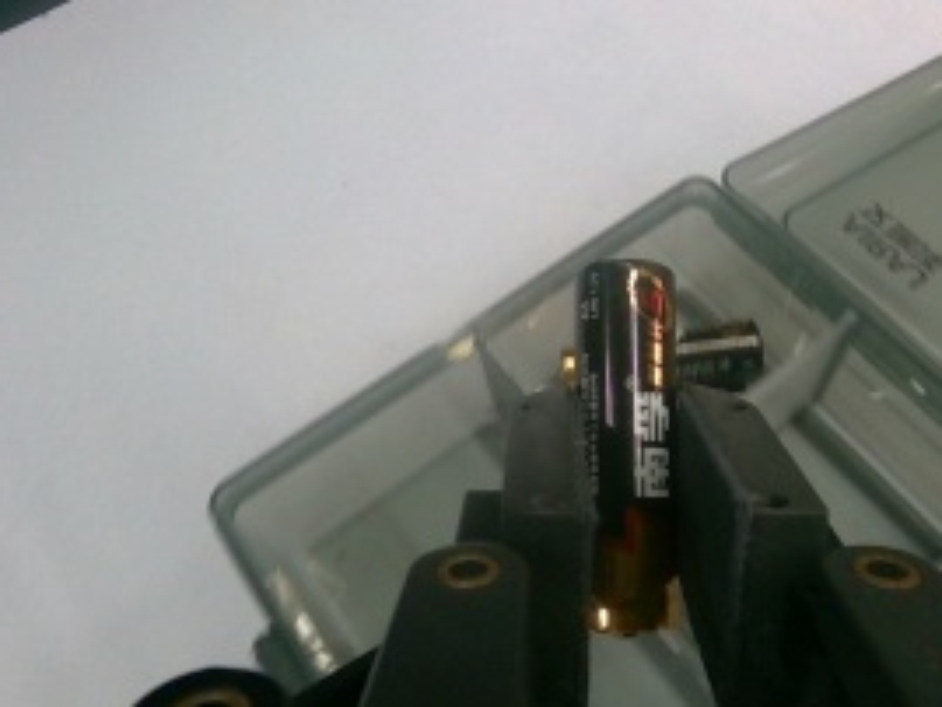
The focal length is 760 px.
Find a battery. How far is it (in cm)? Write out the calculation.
Position in the image: (625, 288)
Opposite edges: (626, 260), (626, 631)
Span in pixels = 631 − 260 = 371 px
Physical span ≈ 4.8 cm
Distance from the camera = focal length × physical span ÷ span in pixels = 760 × 4.8 ÷ 371 = 9.8 cm
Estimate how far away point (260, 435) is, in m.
0.200
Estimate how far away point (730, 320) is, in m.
0.208
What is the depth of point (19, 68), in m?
0.269
